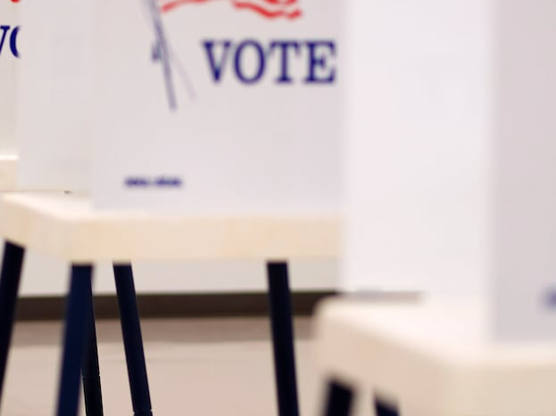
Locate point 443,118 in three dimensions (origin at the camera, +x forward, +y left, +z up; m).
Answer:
(2.81, -0.14, 0.08)

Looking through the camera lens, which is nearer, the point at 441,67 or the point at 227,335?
the point at 441,67

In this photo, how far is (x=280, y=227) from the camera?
11.0 feet

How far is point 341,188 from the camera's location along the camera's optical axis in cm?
352

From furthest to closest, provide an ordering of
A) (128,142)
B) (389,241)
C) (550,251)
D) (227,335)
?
(227,335) → (128,142) → (389,241) → (550,251)

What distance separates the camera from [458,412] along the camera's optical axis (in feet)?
6.97

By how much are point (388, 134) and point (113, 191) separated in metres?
0.66

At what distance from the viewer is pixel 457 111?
2815mm

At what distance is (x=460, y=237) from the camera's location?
110 inches

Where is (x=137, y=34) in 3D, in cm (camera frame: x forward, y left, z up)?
(344, 15, 18)

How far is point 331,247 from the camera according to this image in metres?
3.39

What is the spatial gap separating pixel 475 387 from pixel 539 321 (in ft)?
0.39

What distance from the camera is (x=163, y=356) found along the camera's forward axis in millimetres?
11280

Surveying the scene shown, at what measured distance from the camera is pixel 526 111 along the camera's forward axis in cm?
221

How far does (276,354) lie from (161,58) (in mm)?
1288

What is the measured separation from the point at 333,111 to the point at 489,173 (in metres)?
1.33

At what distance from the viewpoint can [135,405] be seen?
5.46 m

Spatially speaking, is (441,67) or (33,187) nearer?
(441,67)

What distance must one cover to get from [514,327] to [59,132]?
189cm

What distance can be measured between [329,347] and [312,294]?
36.1ft

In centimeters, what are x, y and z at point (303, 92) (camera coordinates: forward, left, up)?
(351, -3, 12)

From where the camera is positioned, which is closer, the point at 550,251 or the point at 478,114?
the point at 550,251

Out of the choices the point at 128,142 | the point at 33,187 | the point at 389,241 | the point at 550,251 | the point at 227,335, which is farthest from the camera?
the point at 227,335
